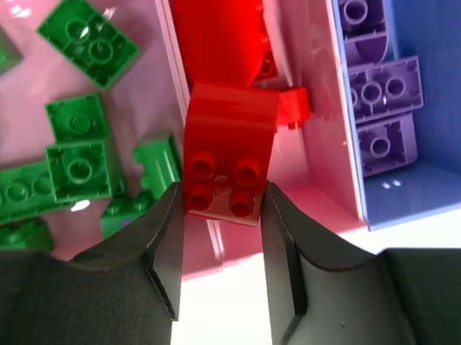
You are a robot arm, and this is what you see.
Suppose the photo is turned upside down. Does the green brick @ x=76, y=28 end up nearer the bottom than the purple lego @ x=386, y=141?
a) no
b) yes
Answer: b
To make the purple lego @ x=386, y=141 bump the green brick @ x=76, y=28 by a sideways shove, should the shove go rightward or leftward, as the camera sees it?
a) rightward
b) leftward
Answer: b
Along the camera's left-right direction, which way would the purple lego @ x=386, y=141 have to move to get farther from the green brick @ x=76, y=28: left or right?
a) left
b) right
Answer: b
